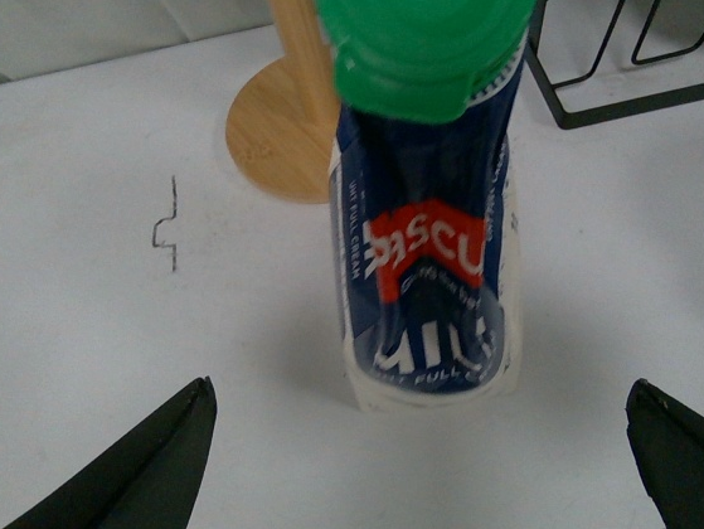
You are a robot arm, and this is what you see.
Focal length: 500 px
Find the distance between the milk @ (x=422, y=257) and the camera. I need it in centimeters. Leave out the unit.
9.6
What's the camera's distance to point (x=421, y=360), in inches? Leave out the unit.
4.5
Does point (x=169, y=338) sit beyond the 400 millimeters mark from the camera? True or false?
false
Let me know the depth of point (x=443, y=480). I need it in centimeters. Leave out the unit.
22.0
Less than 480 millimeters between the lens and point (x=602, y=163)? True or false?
true
